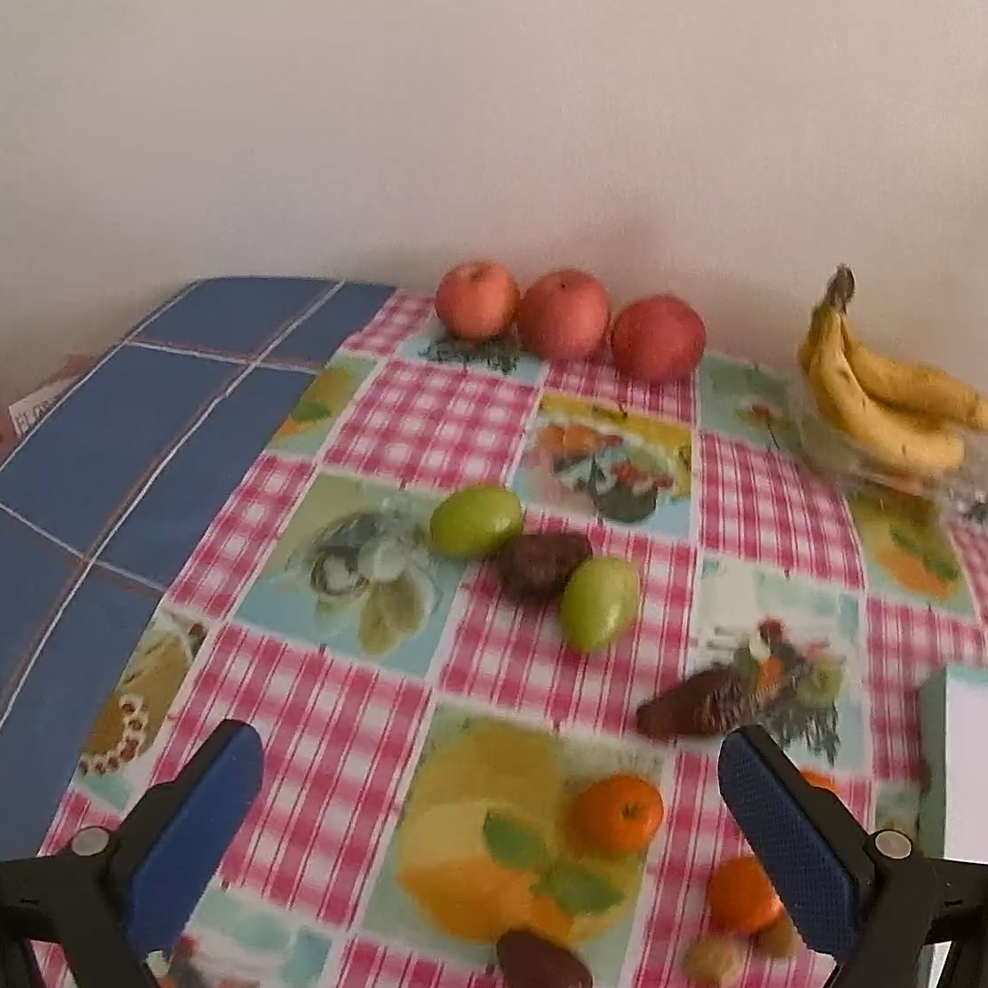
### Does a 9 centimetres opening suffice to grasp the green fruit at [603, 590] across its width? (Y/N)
Y.

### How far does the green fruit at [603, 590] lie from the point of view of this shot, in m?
Roughly 0.259 metres.

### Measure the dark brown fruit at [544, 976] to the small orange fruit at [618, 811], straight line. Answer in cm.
Roughly 7.6 centimetres.

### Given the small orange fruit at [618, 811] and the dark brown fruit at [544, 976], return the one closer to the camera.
The dark brown fruit.

